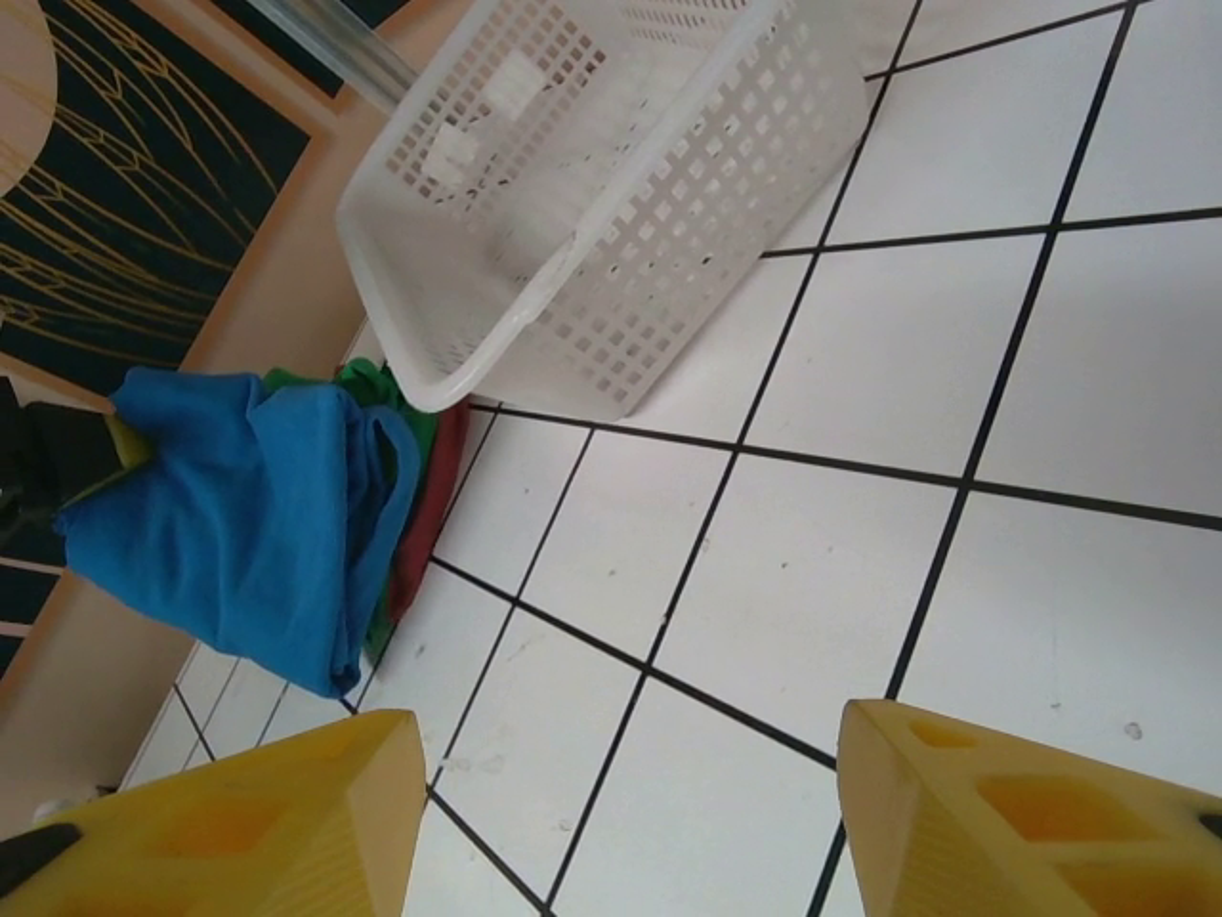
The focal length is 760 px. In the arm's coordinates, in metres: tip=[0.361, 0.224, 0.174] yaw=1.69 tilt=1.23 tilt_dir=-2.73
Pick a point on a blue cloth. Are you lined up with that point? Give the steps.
Blue cloth: pixel (256, 533)
Going straight down, the gripper lands at: (1040, 895)
Offset right in the image ≈ -0.334 m
Offset up in the image ≈ 0.209 m
Image right, in the arm's axes = (cos(yaw), sin(yaw)) = (cos(1.69), sin(1.69)) = (-0.119, 0.993)
Image up, in the arm's axes = (-sin(yaw), cos(yaw)) = (-0.993, -0.119)
Move = offset right × image right + offset up × image up = -0.334 × (-0.119, 0.993) + 0.209 × (-0.993, -0.119) = (-0.168, -0.357) m
Goal = tip + move = (0.361, 0.224) + (-0.168, -0.357) = (0.193, -0.133) m
Length of the move = √((-0.168)² + (-0.357)²) = 0.395 m
Lined up (within 0.02 m)? 0.395 ≥ 0.02, so no
